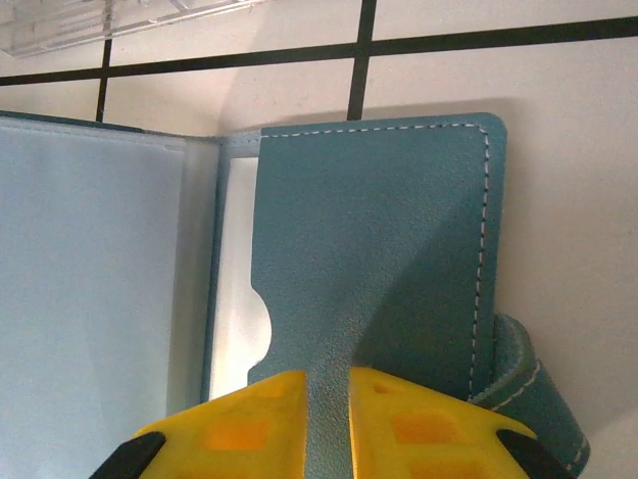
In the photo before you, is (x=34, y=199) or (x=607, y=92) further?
(x=34, y=199)

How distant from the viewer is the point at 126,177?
11.0 cm

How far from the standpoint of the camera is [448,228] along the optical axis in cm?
8.2

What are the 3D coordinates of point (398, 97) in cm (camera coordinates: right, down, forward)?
(1.9, -3.4, 9.6)

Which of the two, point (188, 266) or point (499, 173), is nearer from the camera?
point (499, 173)

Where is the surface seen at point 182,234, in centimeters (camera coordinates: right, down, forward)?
(-3.6, -0.1, 10.7)

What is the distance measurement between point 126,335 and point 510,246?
0.333ft

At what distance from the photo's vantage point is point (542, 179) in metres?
0.082

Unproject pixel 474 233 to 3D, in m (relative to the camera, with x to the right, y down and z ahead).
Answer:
(0.031, -0.001, 0.080)

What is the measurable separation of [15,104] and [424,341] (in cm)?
18.9

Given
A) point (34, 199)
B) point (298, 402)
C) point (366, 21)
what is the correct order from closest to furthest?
point (298, 402) < point (366, 21) < point (34, 199)

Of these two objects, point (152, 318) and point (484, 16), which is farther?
point (152, 318)

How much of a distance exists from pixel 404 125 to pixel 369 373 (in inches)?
2.13

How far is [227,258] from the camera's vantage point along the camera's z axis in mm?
114

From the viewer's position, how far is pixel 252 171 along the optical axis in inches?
4.35

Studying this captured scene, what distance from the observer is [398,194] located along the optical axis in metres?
0.087

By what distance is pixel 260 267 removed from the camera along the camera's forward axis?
10.3 centimetres

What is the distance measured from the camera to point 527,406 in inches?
2.99

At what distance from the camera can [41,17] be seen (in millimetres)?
160

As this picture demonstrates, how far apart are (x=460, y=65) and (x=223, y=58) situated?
6.9 centimetres

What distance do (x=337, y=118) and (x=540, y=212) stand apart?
52mm

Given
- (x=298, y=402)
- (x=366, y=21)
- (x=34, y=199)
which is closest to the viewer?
(x=298, y=402)

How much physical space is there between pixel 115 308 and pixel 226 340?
0.033m
